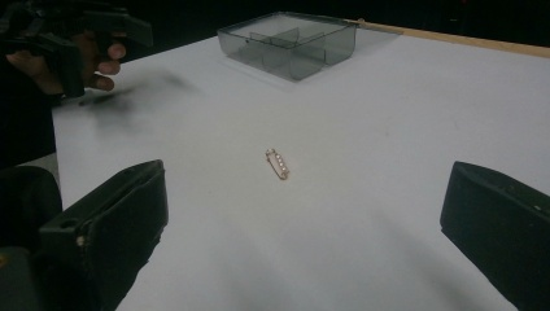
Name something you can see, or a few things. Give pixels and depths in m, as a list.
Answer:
- pin (278,163): 0.238 m

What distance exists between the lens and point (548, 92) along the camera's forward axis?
0.274m

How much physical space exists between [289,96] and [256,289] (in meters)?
0.231

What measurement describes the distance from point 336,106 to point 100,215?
27.2 centimetres

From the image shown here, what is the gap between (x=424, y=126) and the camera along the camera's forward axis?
25.6 centimetres

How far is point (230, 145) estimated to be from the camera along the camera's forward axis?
26.8 cm

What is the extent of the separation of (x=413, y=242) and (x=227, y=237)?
0.375ft

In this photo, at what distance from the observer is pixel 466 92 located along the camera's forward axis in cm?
29.3

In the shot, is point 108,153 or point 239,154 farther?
point 108,153

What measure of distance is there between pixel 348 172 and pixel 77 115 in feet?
1.154

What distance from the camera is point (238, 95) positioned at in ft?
1.157

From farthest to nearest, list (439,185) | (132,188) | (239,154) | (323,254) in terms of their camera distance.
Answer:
(239,154)
(439,185)
(323,254)
(132,188)

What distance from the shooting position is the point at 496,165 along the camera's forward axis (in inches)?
8.14

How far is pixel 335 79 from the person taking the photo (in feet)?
1.166

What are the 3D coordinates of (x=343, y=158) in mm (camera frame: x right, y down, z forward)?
(57, 3, 234)

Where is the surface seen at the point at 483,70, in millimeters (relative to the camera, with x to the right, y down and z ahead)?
(244, -99, 327)

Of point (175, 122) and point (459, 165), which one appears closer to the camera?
point (459, 165)

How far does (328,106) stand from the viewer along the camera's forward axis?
0.303m
